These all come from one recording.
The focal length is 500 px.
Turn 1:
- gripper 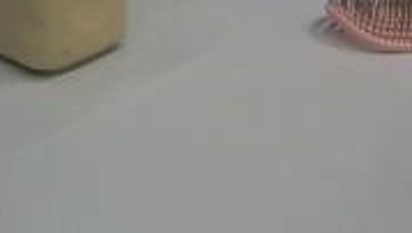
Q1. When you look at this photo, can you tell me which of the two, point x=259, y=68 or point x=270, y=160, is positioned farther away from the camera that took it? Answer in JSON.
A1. {"result": "point x=259, y=68"}

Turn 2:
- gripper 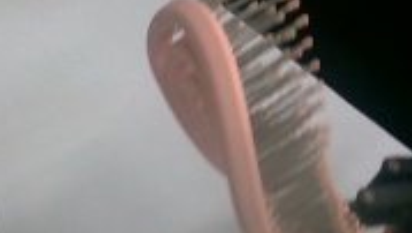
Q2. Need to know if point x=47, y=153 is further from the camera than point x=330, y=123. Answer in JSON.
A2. {"result": false}

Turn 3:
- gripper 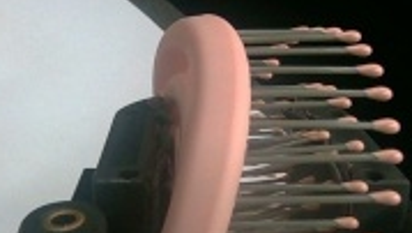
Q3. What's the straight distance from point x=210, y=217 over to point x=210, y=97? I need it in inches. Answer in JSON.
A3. {"result_in": 0.6}

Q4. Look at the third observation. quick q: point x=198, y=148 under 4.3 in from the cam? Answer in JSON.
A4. {"result": true}

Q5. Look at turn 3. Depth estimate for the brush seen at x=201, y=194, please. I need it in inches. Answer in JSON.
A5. {"result_in": 2.5}

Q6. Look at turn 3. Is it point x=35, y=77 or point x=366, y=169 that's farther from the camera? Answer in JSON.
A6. {"result": "point x=35, y=77"}

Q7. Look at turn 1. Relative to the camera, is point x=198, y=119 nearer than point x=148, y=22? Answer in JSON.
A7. {"result": true}

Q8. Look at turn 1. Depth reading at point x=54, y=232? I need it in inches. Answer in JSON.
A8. {"result_in": 8.1}

